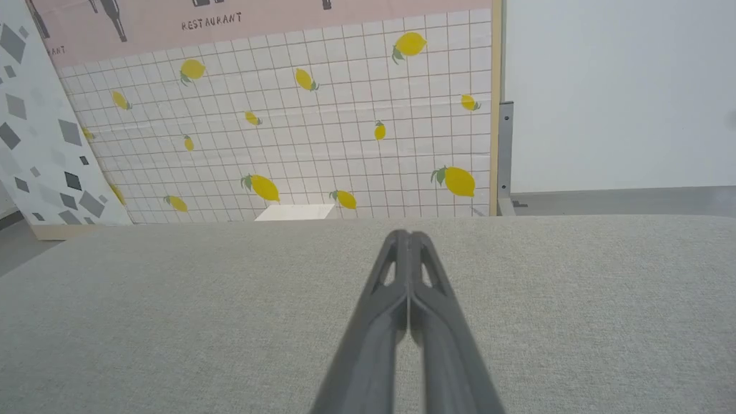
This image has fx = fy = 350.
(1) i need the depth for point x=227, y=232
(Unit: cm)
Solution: 52.2 cm, roughly.
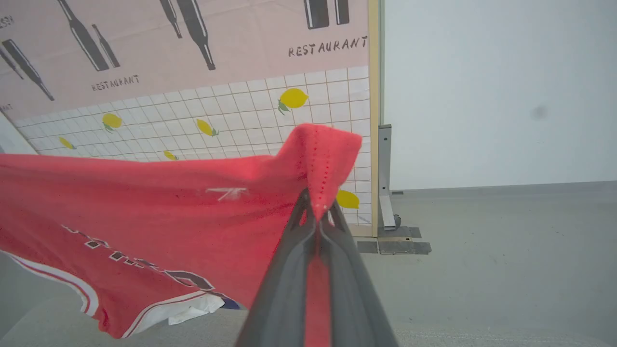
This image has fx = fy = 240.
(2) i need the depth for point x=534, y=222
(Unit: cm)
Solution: 77.0 cm, roughly.
